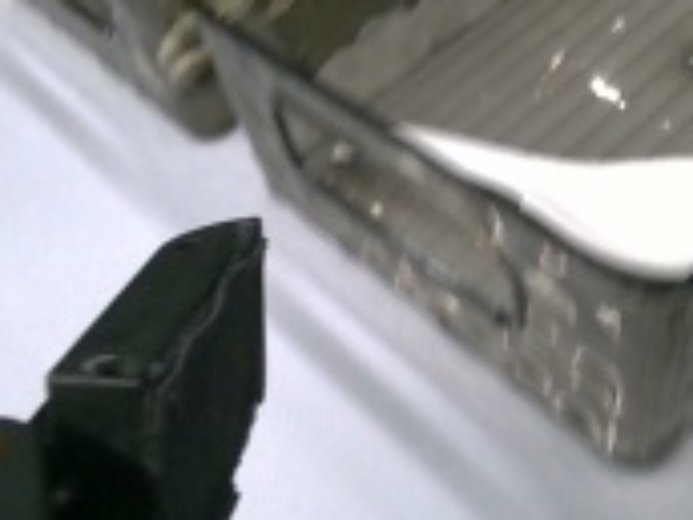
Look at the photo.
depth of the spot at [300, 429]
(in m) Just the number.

0.231

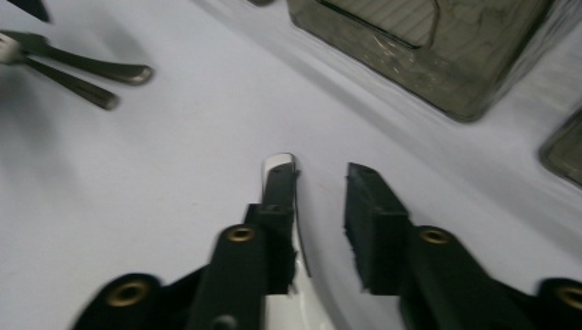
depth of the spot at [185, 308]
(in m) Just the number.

0.063

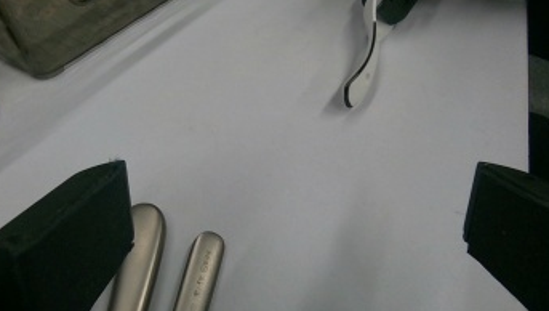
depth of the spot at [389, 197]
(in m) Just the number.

0.173

